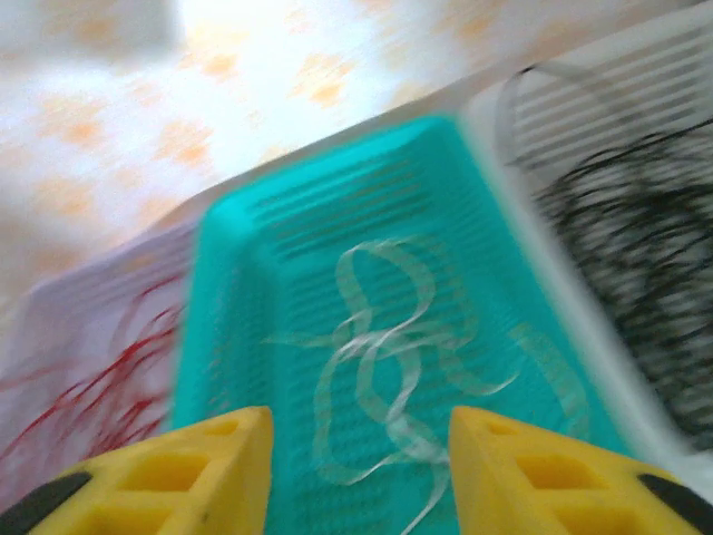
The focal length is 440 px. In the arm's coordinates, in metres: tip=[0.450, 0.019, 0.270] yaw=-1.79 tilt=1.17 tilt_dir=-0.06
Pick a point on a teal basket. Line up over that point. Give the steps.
Teal basket: at (368, 300)
Where the gripper would land: below the picture
Error right in the picture ≈ -0.084 m
Error up in the picture ≈ 0.208 m
Picture right, in the arm's axes = (cos(yaw), sin(yaw)) = (cos(-1.79), sin(-1.79)) = (-0.217, -0.976)
Picture up, in the arm's axes = (-sin(yaw), cos(yaw)) = (0.976, -0.217)
Move = error right × picture right + error up × picture up = -0.084 × (-0.217, -0.976) + 0.208 × (0.976, -0.217) = (0.221, 0.037) m
Goal = tip + move = (0.450, 0.019) + (0.221, 0.037) = (0.671, 0.056) m
Length of the move = √(0.221² + 0.037²) = 0.224 m
Lined up already (within 0.02 m)? 0.224 ≥ 0.02, so no
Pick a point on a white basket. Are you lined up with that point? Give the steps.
White basket: at (657, 64)
Where the gripper would land: below the picture
Error right in the picture ≈ 0.211 m
Error up in the picture ≈ 0.341 m
Picture right, in the arm's axes = (cos(yaw), sin(yaw)) = (cos(-1.79), sin(-1.79)) = (-0.217, -0.976)
Picture up, in the arm's axes = (-sin(yaw), cos(yaw)) = (0.976, -0.217)
Move = error right × picture right + error up × picture up = 0.211 × (-0.217, -0.976) + 0.341 × (0.976, -0.217) = (0.287, -0.280) m
Goal = tip + move = (0.450, 0.019) + (0.287, -0.280) = (0.737, -0.261) m
Length of the move = √(0.287² + (-0.280)²) = 0.401 m
Lined up (within 0.02 m)? 0.401 ≥ 0.02, so no
